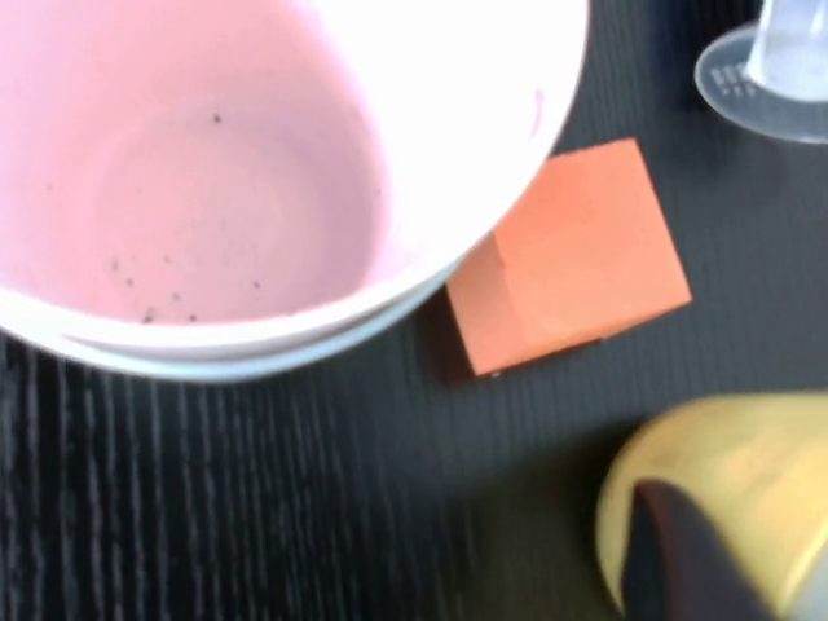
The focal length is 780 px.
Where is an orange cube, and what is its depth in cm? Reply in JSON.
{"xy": [569, 258], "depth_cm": 14.4}
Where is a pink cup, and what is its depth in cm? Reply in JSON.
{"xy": [233, 194], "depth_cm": 15.4}
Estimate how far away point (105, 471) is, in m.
0.15
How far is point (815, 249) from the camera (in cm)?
20.2
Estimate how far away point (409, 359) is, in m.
0.17
